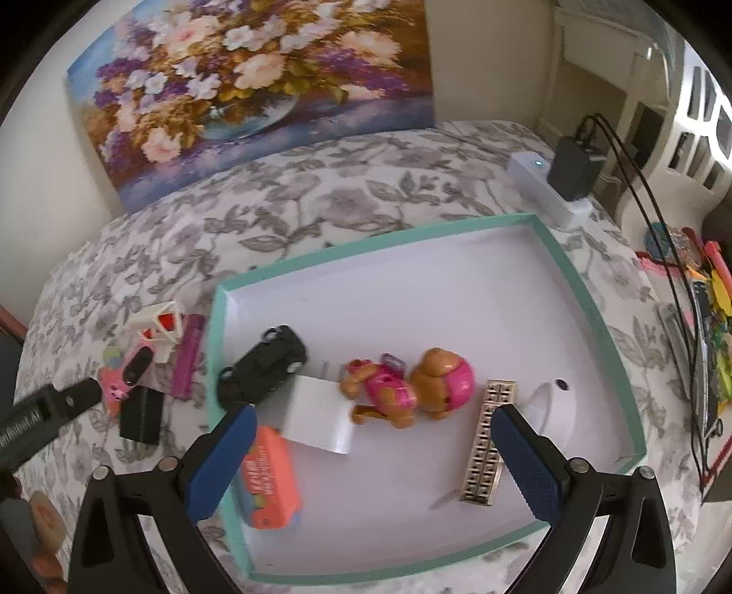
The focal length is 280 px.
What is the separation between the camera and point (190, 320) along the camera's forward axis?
0.225 meters

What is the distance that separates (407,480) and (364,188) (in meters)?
0.288

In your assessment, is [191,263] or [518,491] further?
[191,263]

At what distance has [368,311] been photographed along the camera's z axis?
0.217m

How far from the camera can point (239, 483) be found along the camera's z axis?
0.493 feet

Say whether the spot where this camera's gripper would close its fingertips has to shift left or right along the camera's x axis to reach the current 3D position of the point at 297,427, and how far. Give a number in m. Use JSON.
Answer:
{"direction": "left", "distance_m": 0.045}

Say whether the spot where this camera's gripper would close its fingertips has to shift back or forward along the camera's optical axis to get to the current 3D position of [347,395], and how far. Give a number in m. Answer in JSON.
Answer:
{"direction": "forward", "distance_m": 0.030}

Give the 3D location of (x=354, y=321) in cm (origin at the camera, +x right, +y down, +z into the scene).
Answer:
(-1.3, 0.0, 21.4)

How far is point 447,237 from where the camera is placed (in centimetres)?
22.6

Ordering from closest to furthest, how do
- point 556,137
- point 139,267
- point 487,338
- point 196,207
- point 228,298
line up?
point 487,338 → point 228,298 → point 139,267 → point 196,207 → point 556,137

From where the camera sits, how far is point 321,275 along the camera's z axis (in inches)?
9.19

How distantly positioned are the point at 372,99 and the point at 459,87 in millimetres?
180

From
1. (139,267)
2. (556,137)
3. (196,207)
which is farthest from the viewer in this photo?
(556,137)

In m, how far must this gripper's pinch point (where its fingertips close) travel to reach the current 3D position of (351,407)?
0.038

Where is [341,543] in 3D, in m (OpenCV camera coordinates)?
(-0.020, 0.146, 0.142)

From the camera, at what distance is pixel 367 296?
0.222 m

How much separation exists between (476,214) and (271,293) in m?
0.215

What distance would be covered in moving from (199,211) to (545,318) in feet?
1.415

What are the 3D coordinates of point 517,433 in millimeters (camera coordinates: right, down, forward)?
(49, 38, 80)

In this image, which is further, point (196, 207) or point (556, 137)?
point (556, 137)

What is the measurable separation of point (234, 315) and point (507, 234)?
10.13 inches

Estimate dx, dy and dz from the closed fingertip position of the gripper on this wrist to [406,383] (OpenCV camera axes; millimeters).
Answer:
(19, -1, 31)

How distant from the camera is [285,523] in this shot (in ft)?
0.439

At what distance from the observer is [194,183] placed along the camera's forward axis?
1.209 feet

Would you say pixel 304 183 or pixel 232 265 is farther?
pixel 304 183

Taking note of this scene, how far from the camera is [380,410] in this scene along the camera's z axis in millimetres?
154

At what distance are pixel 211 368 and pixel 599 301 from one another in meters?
0.339
